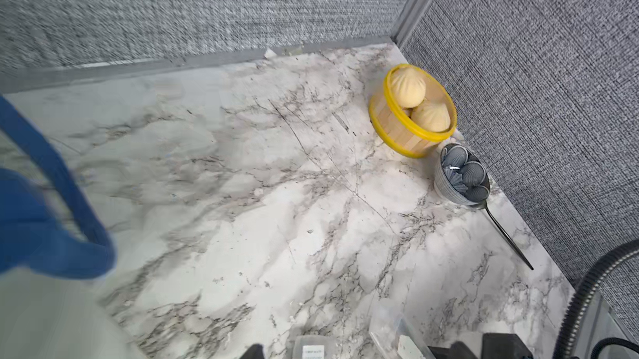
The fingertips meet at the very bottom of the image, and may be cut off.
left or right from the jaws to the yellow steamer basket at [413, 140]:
Right.
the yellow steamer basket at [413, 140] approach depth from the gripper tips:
406 mm.
